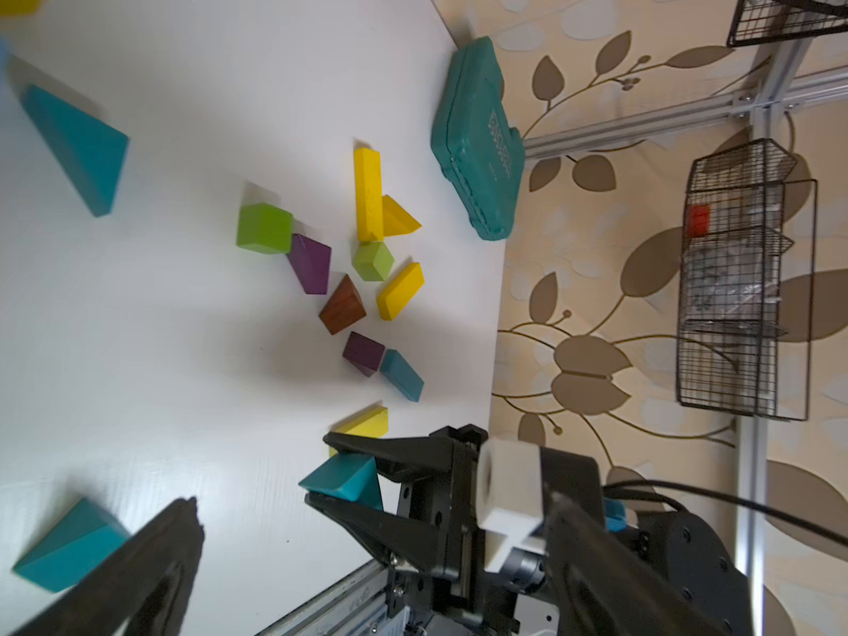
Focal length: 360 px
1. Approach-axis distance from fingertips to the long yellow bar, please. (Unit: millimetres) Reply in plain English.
The long yellow bar: 330 millimeters.
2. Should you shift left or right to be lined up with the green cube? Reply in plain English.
Left for the green cube.
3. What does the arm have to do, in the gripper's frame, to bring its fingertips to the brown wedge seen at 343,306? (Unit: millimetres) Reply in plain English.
It's 29 millimeters to the left, 63 millimeters down and 256 millimeters forward.
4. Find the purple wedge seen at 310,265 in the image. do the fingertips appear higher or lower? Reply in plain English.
The fingertips are lower in the image.
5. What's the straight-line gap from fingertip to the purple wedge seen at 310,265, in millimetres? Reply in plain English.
The gap is 234 millimeters.
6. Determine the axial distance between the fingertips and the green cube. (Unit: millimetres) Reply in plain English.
196 millimeters more.
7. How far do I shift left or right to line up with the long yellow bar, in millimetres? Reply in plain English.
Just about 5 millimeters to the left.
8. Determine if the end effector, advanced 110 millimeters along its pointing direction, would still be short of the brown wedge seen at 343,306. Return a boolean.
true
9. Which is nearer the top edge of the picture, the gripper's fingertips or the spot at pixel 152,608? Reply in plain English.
The gripper's fingertips are closer to the top edge than the spot at pixel 152,608.
